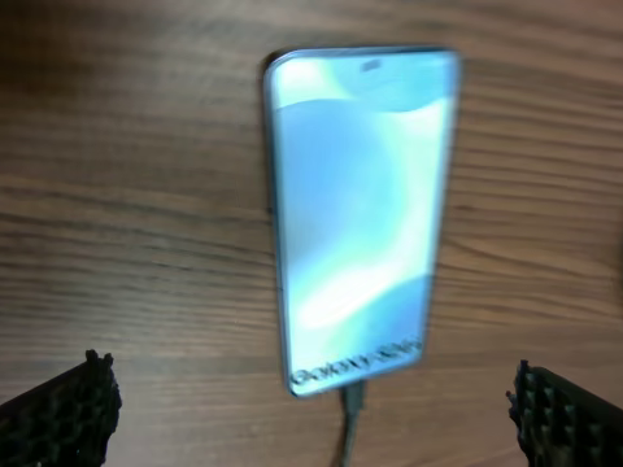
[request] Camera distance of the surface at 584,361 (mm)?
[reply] Looks like 313 mm.
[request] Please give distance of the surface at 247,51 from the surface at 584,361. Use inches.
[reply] Around 12.9 in, point to point.
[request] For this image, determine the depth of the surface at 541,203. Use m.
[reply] It's about 0.223 m away.
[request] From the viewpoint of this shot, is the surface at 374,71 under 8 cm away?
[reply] No.
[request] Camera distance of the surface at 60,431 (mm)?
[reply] Around 77 mm.
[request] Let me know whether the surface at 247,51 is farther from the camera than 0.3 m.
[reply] No.
